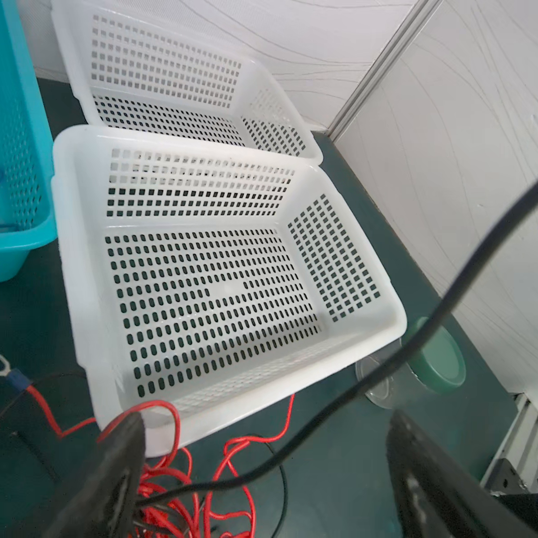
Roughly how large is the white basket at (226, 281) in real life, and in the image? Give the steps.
True span ≈ 26.7 cm
Opposite edges: (139, 132), (269, 404)
Span in pixels = √((269 - 139)² + (404 - 132)²) = 301 px
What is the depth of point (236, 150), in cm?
37.0
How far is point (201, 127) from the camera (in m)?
0.549
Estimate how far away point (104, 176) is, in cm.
30.4
